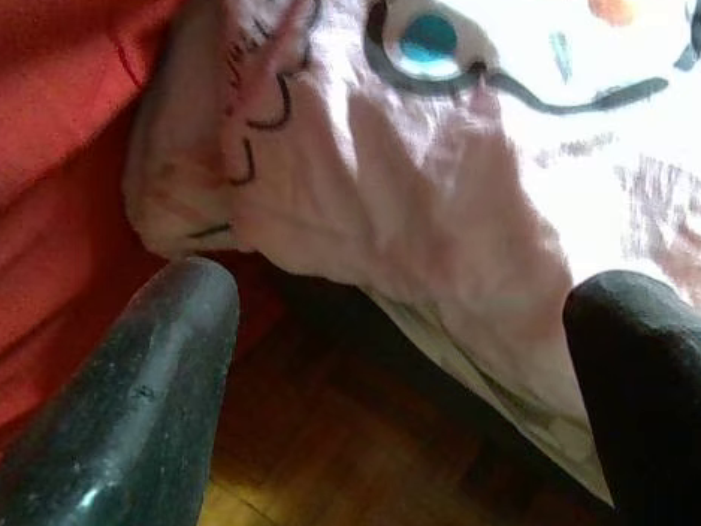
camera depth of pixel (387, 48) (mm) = 283
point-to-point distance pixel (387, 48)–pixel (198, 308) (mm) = 231
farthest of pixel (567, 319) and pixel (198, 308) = pixel (567, 319)
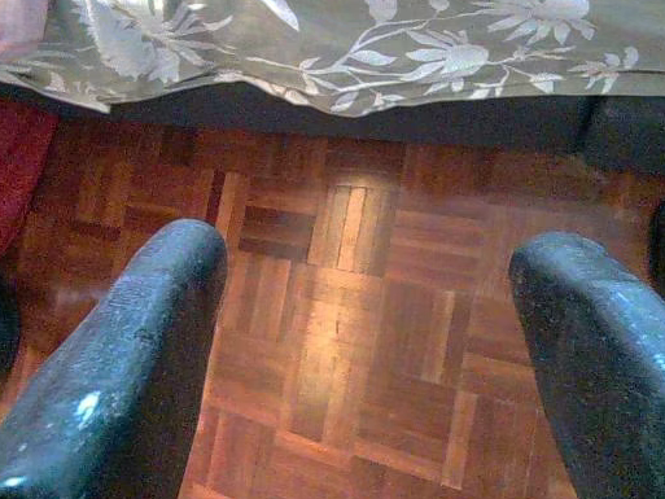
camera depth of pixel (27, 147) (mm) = 988
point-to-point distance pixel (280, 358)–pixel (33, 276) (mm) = 558
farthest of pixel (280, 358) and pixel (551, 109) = pixel (280, 358)
